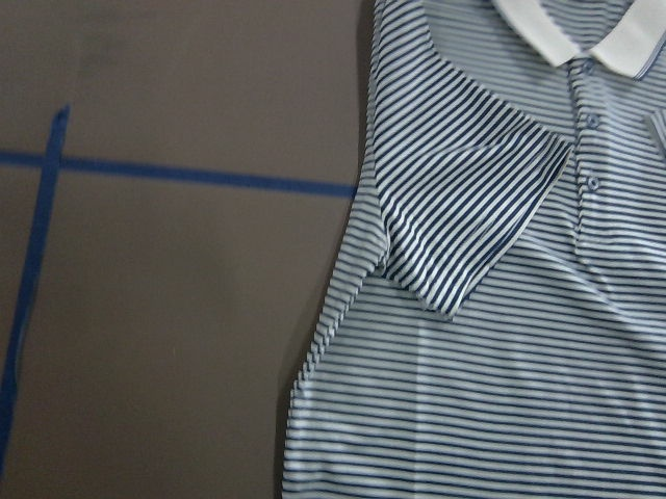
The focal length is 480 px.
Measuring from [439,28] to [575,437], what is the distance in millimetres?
314

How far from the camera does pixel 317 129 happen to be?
341 millimetres

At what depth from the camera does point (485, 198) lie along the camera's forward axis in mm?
347

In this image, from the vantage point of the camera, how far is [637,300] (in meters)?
0.351

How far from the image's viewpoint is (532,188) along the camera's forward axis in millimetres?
354

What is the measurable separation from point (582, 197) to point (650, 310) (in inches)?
3.76

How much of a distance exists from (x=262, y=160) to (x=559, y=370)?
9.88 inches

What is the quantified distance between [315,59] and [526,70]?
0.167 metres

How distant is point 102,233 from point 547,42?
0.356m

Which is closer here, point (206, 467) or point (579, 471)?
point (206, 467)

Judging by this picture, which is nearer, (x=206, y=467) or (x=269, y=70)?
(x=206, y=467)

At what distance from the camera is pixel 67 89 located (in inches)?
12.49

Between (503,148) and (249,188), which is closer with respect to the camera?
(249,188)

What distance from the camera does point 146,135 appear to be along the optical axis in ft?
1.051

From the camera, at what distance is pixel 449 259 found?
33.3cm

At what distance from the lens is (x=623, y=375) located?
339 mm

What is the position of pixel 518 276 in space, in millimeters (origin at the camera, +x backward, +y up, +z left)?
(-344, -17, -132)

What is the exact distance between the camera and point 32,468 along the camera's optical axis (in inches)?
10.76

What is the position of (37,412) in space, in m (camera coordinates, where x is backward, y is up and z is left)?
(-0.279, -0.093, 0.171)

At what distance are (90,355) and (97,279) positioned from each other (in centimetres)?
4.6

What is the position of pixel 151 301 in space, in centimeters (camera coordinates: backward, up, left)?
(-30.2, -3.2, 11.3)
